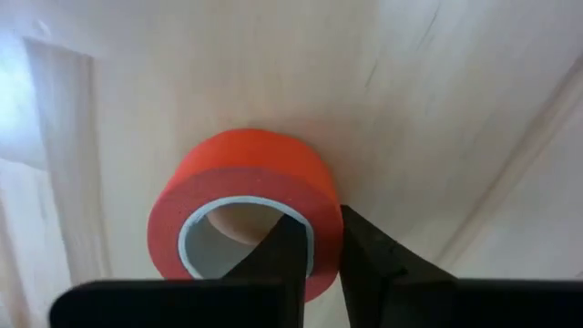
<question>What's the straight-line gap from fingertip to the red-orange tape roll at pixel [243, 211] in m? Answer in JSON.</question>
<answer>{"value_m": 0.029}</answer>
